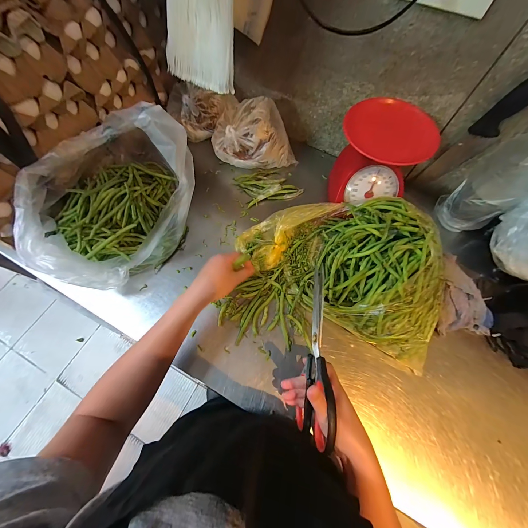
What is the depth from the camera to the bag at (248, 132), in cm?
53.8
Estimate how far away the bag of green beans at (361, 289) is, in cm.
41.1
